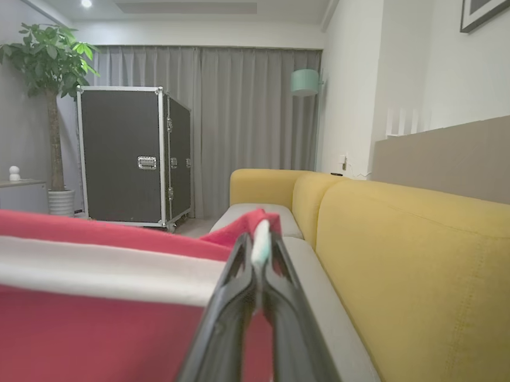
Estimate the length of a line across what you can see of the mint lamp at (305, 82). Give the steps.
True size ≈ 29.4 cm
Edge pixels: (290, 82), (320, 83)
Apparent size = √((320 − 290)² + (83 − 82)²) = 30 px
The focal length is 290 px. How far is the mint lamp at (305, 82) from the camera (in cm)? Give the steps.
Distance = focal length × true size / apparent size = 290 × 29.4 / 30 = 284.2 cm
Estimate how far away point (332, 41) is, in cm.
277.6
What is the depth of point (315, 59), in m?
3.306
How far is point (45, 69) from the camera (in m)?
2.633
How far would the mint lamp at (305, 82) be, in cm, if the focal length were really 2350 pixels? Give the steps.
Distance = focal length × true size / apparent size = 2350 × 29.4 / 30 = 2303.0 cm
